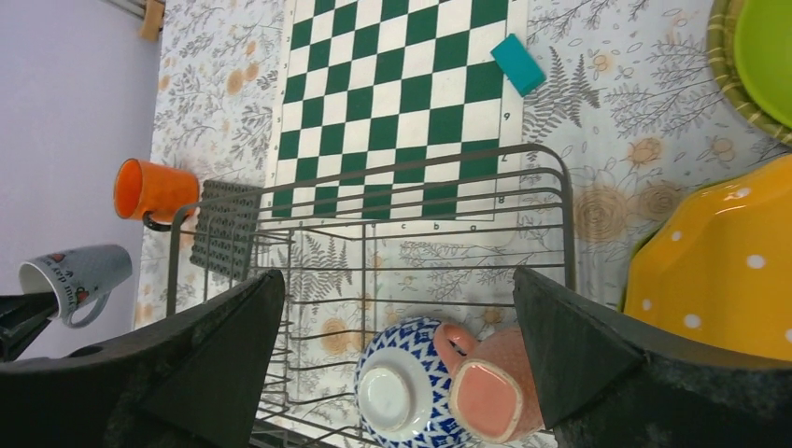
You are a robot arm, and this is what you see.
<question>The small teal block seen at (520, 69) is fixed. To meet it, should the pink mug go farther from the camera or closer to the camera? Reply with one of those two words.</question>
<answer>Farther</answer>
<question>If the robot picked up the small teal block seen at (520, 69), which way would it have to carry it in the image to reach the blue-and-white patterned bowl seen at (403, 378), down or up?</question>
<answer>Down</answer>
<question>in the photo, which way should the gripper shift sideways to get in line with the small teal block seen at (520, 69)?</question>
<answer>Right</answer>
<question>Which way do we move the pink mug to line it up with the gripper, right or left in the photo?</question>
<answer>Left</answer>
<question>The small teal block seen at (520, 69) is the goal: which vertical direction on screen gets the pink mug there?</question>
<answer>Up</answer>
